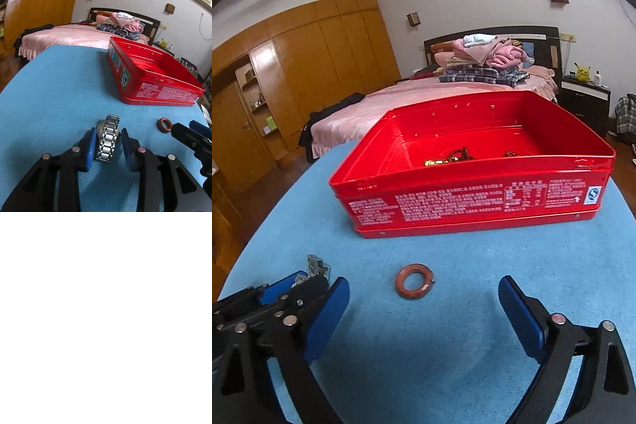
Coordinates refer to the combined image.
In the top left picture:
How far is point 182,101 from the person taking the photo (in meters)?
0.19

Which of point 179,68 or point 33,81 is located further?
point 179,68

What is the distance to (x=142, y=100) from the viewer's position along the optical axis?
165 mm

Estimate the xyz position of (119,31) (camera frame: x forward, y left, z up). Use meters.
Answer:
(1.034, -0.168, 0.979)

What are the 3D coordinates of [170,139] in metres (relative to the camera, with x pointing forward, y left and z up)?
(0.135, -0.106, -0.056)

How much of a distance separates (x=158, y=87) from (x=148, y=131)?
72mm

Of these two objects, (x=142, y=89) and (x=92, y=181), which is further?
(x=142, y=89)

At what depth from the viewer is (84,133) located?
0.395 ft

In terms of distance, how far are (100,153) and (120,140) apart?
35mm

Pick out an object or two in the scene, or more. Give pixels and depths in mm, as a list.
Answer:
- blue worktop [51, 97]: 146 mm
- silver metal link wristwatch [107, 138]: 108 mm

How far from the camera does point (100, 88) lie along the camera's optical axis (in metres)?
0.18

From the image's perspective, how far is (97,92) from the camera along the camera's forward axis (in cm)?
17.3

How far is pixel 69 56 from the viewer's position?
0.26m

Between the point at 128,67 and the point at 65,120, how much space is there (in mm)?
120

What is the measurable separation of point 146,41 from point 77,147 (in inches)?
87.20

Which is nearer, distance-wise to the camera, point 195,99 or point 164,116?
point 164,116

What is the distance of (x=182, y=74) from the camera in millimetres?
254

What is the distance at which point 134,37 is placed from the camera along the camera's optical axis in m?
1.03
